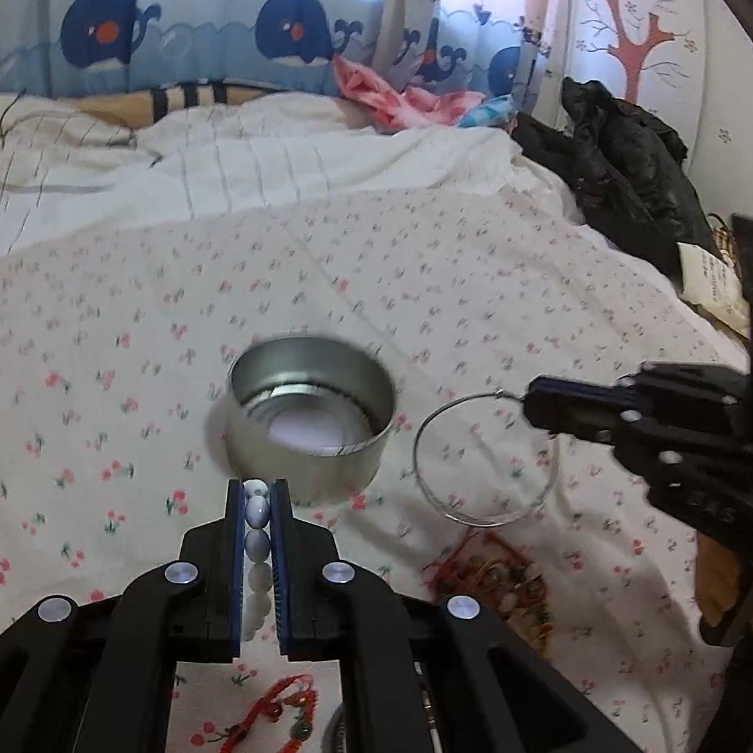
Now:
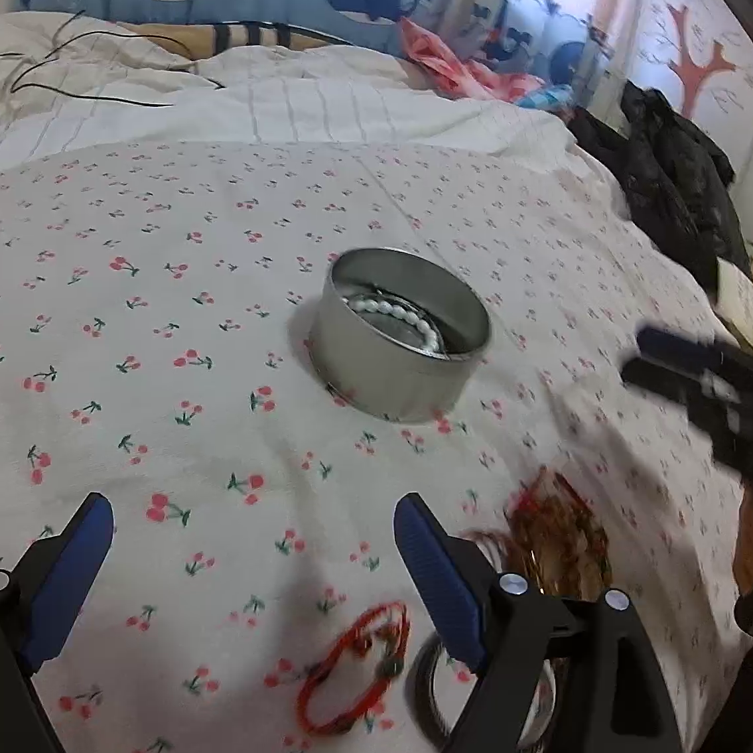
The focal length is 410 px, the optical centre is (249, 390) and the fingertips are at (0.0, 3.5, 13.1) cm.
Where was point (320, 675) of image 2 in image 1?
[238, 735]
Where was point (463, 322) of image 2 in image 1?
[374, 397]
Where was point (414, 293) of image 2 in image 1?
[326, 374]
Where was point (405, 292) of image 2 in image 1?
[317, 375]
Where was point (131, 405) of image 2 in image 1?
[68, 517]
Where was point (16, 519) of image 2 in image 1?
out of view
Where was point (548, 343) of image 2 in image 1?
[480, 393]
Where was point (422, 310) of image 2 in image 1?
[337, 389]
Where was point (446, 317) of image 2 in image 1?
[359, 393]
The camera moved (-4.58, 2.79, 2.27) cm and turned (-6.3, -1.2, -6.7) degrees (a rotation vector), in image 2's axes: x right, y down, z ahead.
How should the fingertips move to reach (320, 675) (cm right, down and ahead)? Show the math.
Same point in image 1: (238, 735)
Lens distortion: too large to triangulate
Depth ≈ 12.6 cm
Right of the camera ≈ 2.7 cm
Down from the camera ≈ 10.8 cm
From the fingertips = (right, down, depth) - fingertips = (2.7, 10.8, 12.6) - (0.0, 3.5, 13.1) = (2.7, 7.3, -0.5) cm
Is that point where the fingertips would close? no
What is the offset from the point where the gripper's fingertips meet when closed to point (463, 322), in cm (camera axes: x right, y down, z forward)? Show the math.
Same point in image 1: (374, 397)
Lens distortion: too large to triangulate
Depth ≈ 22.7 cm
Right of the camera ≈ 13.2 cm
Down from the camera ≈ -4.2 cm
From the fingertips = (right, down, depth) - fingertips = (13.2, -4.2, 22.7) - (0.0, 3.5, 13.1) = (13.2, -7.7, 9.6) cm
Is that point where the fingertips would close? no
